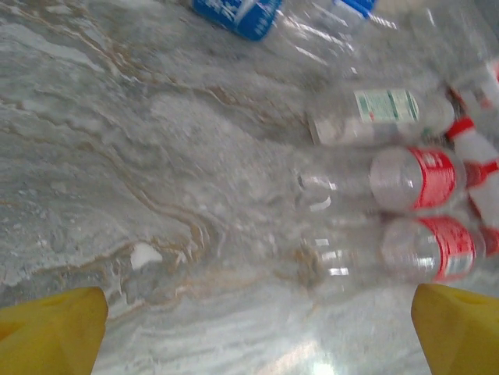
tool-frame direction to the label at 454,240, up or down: down
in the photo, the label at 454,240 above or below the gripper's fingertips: above
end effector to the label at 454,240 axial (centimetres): 15.2
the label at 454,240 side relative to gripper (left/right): right
